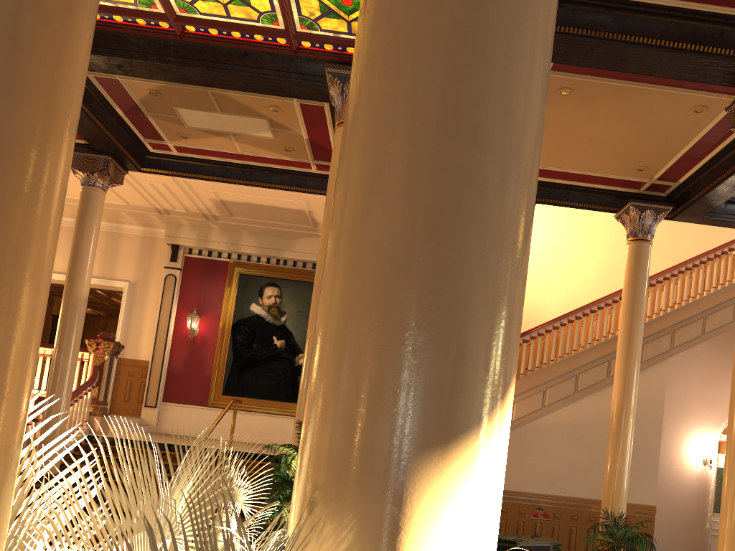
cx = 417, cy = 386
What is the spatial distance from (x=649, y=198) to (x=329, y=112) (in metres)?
5.04

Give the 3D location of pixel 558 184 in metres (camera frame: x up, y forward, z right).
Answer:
(3.10, 9.58, 2.14)

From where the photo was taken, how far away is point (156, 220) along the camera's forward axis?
14223 millimetres

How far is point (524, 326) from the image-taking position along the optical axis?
49.7 feet

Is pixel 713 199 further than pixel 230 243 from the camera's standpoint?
No

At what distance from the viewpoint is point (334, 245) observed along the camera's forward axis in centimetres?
100

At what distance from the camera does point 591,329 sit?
1132 centimetres

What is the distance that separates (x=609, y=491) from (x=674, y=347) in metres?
3.77

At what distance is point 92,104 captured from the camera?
27.7ft

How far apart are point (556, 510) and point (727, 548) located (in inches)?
210

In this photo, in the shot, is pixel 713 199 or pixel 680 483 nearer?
pixel 713 199

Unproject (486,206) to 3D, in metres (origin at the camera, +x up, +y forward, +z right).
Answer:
(0.27, 0.94, 0.10)

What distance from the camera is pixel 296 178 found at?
10.3 meters

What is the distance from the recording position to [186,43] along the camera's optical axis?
22.6 feet

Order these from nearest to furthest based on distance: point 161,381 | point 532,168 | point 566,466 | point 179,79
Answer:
1. point 532,168
2. point 179,79
3. point 566,466
4. point 161,381

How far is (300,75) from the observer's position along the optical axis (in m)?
6.98

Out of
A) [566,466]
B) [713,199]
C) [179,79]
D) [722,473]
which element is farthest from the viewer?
[722,473]

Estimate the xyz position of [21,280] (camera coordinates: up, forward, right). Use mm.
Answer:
(173, 1021, -650)

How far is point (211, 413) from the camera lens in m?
14.4

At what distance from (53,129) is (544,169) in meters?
8.94

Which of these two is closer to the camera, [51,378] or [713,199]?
[713,199]

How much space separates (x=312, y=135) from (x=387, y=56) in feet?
28.4

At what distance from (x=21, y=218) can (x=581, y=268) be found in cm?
1529
